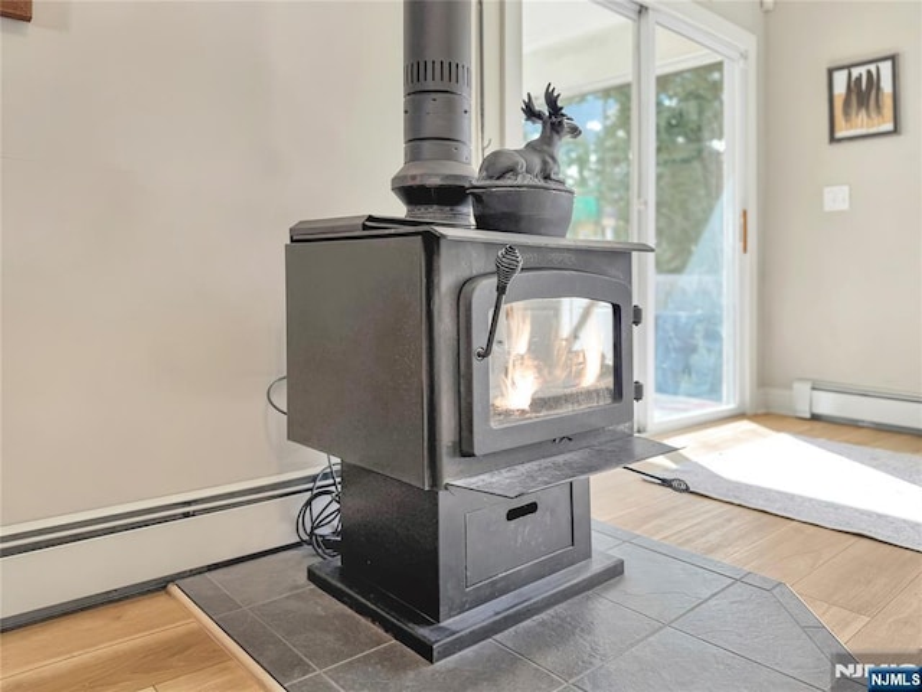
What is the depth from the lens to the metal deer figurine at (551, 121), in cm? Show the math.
Edges: (550, 83), (479, 179)
Actual span across the line of sight ~ 25.6 cm
Span in the image = sqrt((550 - 479)**2 + (179 - 83)**2) = 119 px
Focal length ~ 710 px
Distance from the camera = focal length * actual span / span in the image = 710 * 25.6 / 119 = 152.7 cm
